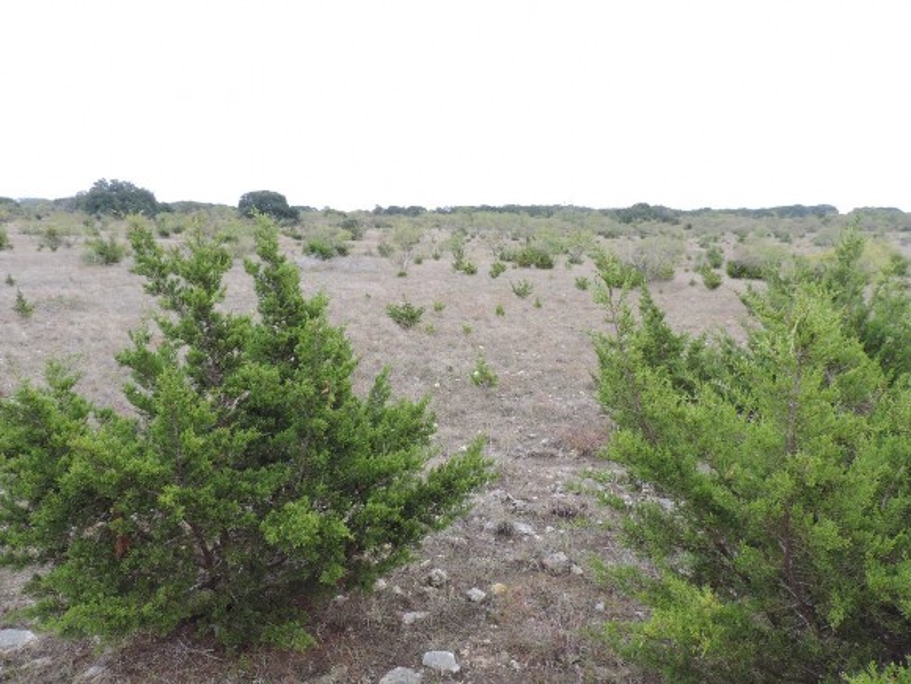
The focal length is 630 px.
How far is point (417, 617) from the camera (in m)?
4.082
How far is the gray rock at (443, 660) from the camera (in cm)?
359.8
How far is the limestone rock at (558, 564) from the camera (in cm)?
479.1
